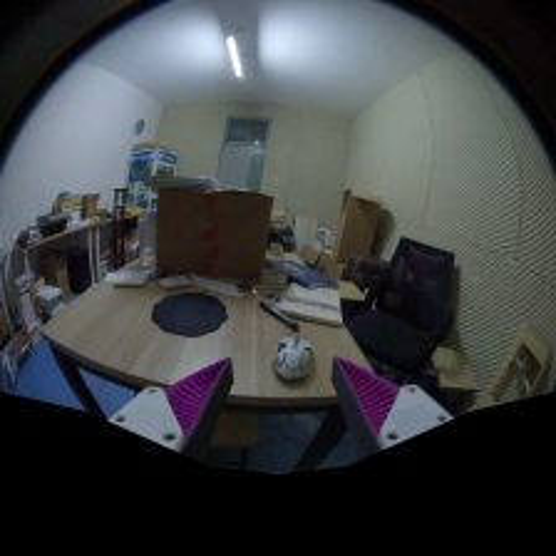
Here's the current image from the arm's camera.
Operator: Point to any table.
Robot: [125, 323]
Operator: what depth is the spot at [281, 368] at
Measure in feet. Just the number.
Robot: 1.1
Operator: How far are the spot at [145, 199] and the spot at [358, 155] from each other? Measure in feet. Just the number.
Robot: 11.8
